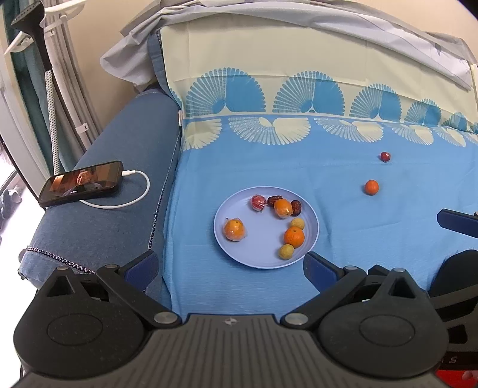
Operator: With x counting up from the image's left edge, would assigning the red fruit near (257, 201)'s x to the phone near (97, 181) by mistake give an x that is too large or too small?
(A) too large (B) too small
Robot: A
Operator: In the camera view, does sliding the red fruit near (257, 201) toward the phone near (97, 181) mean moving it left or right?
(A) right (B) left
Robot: B
